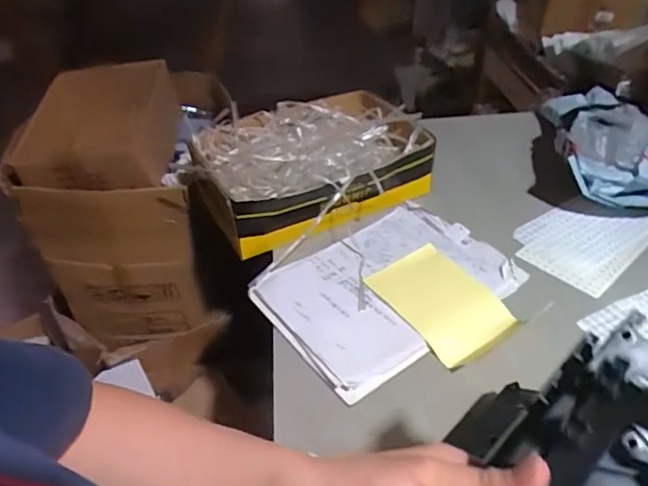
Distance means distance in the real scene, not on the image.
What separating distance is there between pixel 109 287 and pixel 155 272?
108mm

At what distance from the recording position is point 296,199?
0.749m

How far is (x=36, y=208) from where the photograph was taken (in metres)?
0.973

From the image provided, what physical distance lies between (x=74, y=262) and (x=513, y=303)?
0.815 meters

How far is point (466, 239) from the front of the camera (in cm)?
77.9

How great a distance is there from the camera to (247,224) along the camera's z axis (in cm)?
76.8

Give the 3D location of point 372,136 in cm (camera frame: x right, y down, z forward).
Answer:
(8.1, -17.8, 86.7)

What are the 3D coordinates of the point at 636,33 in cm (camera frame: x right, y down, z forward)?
(68.2, -45.7, 113.9)

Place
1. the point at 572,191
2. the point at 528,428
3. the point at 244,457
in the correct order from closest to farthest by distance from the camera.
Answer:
the point at 528,428
the point at 244,457
the point at 572,191

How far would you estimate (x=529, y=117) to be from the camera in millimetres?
1054

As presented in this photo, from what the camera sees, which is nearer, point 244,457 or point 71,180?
point 244,457

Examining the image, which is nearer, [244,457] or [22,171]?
[244,457]

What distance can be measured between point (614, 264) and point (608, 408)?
0.544m

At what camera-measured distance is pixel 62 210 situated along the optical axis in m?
0.967

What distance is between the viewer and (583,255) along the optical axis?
0.767m

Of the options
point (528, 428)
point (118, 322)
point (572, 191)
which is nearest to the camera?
point (528, 428)

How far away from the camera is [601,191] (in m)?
0.801

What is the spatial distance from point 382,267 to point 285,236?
0.510ft

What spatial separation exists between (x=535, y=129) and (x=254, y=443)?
89.1 cm

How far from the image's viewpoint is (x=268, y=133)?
897mm

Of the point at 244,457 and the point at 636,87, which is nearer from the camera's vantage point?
the point at 244,457

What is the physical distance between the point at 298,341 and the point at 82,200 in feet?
1.783

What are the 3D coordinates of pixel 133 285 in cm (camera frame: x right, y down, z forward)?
(-38.3, 8.5, 104.7)
